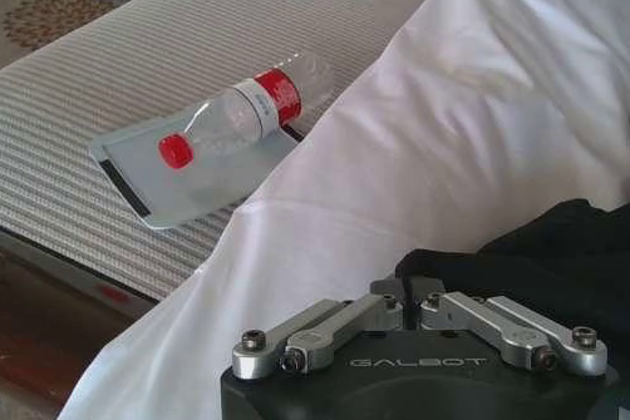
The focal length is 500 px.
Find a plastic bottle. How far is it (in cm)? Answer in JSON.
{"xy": [257, 105], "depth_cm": 50.3}
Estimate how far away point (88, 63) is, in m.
0.580
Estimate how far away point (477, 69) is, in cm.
41.4
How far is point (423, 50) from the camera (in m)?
0.474
